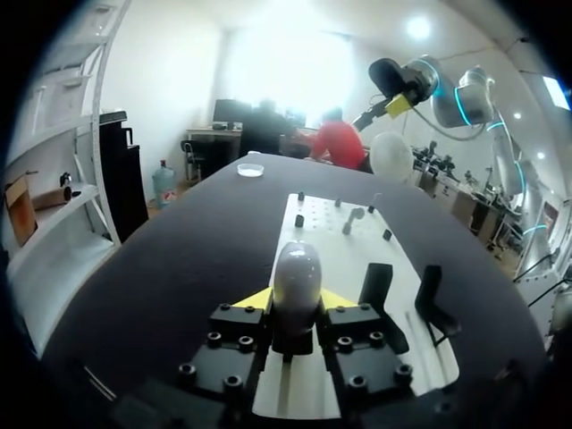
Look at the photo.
**Between the point at <138, 164> and the point at <293, 323>, what's closest to the camera?**
That's the point at <293, 323>.

**What's the depth of the earbud case at <297, 267> in this frame?**
Roughly 83 mm from the viewpoint.

**Length of the straight line joining the earbud case at <297, 267> and the point at <240, 73>?**
Somewhere around 3169 mm.

**The point at <138, 164> and the point at <257, 245>: distance?**
approx 1450 mm

**I'm checking: the point at <319, 113> further than 1500 mm from the camera?**
yes

**Let me check the distance from the point at <319, 113> to the point at <176, 144>.**
I'd say 1993 mm.

**Which is nearer in depth, the point at <240, 73> or the point at <257, 245>?**
The point at <257, 245>, it seems.

**Along the viewing direction, how far away is the point at <357, 197>?**
Roughly 372 mm from the viewpoint.

